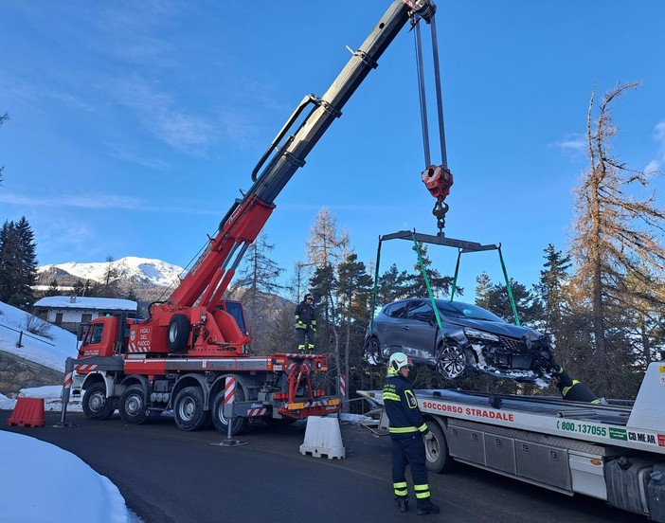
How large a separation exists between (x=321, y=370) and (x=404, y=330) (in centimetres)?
297

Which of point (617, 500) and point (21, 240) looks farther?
point (21, 240)

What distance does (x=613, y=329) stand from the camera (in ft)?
48.4

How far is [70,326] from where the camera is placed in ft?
160

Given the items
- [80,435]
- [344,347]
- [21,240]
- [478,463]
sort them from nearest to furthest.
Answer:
1. [478,463]
2. [80,435]
3. [344,347]
4. [21,240]

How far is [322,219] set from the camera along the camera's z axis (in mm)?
30688

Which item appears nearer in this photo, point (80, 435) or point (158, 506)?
point (158, 506)

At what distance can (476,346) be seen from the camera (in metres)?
6.89

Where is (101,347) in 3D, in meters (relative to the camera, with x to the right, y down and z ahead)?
(-6.42, 2.39, 13.58)

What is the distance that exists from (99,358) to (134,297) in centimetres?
5960

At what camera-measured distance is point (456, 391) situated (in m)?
8.96

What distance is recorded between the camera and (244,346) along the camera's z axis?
11.2 m

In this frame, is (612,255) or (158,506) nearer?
(158,506)

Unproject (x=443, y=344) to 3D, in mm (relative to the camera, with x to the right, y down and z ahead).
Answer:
(1689, 1258, 7398)

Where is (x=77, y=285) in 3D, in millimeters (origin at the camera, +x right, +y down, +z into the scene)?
(-34688, 3282, 66250)

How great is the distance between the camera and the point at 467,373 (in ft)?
22.7

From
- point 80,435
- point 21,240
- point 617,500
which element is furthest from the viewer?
point 21,240

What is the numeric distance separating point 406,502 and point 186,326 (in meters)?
7.84

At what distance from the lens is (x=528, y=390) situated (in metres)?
13.1

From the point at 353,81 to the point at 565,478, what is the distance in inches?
305

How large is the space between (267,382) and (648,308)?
37.3 feet

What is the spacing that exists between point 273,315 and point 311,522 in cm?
2994

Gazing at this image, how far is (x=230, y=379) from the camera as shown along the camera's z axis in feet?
32.2
